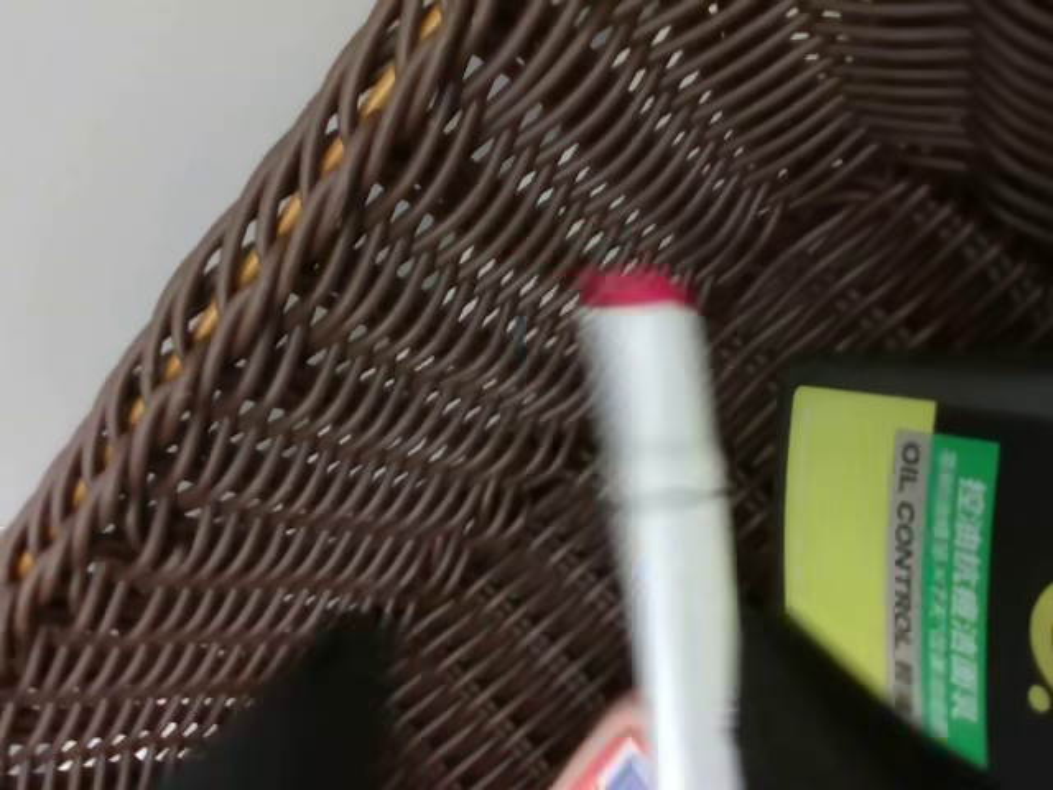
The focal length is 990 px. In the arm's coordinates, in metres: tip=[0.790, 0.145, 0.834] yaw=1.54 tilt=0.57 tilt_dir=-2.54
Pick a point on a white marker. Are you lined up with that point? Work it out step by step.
White marker: pixel (658, 496)
Spot straight below the gripper: (665, 587)
Gap right in the image ≈ -0.001 m
Gap up in the image ≈ 0.016 m
Image right, in the arm's axes = (cos(yaw), sin(yaw)) = (cos(1.54), sin(1.54)) = (0.031, 1.000)
Image up, in the arm's axes = (-sin(yaw), cos(yaw)) = (-1.000, 0.031)
Move = gap right * image right + gap up * image up = -0.001 * (0.031, 1.000) + 0.016 * (-1.000, 0.031) = (-0.016, -0.001) m
Goal = tip + move = (0.790, 0.145) + (-0.016, -0.001) = (0.774, 0.144) m
Length of the move = sqrt((-0.016)^2 + (-0.001)^2) = 0.016 m
Lined up (within 0.02 m)? 0.016 < 0.02, so yes
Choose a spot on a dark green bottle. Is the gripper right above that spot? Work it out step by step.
Dark green bottle: pixel (922, 594)
Spot straight below the gripper: (665, 587)
Gap right in the image ≈ 0.042 m
Gap up in the image ≈ 0.004 m
Image right, in the arm's axes = (cos(yaw), sin(yaw)) = (cos(1.54), sin(1.54)) = (0.031, 1.000)
Image up, in the arm's axes = (-sin(yaw), cos(yaw)) = (-1.000, 0.031)
Move = gap right * image right + gap up * image up = 0.042 * (0.031, 1.000) + 0.004 * (-1.000, 0.031) = (-0.003, 0.042) m
Goal = tip + move = (0.790, 0.145) + (-0.003, 0.042) = (0.787, 0.187) m
Length of the move = sqrt((-0.003)^2 + 0.042^2) = 0.042 m
Lined up (within 0.02 m)? 0.042 >= 0.02, so no
